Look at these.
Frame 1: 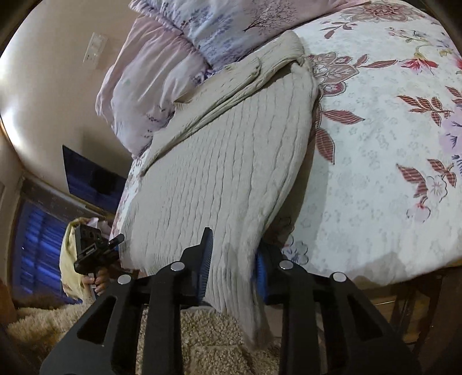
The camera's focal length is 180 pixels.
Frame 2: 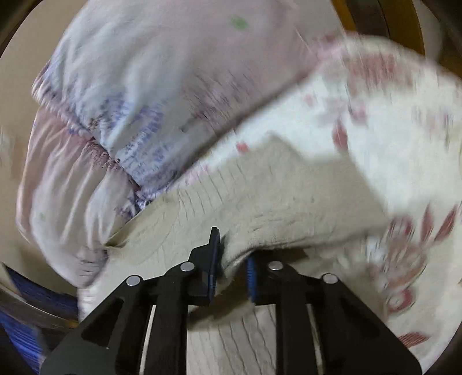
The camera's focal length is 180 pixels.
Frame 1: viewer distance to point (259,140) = 6.6 inches
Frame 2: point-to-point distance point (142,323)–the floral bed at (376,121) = 9.1 inches
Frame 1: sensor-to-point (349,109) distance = 4.6 inches
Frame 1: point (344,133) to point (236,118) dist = 5.6 inches
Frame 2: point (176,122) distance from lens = 8.8 inches
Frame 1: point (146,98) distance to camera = 17.7 inches
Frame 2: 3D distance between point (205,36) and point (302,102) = 5.9 inches
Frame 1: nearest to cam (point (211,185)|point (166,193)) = Point (211,185)
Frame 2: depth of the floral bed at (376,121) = 4.9 inches
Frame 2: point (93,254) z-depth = 11.5 inches
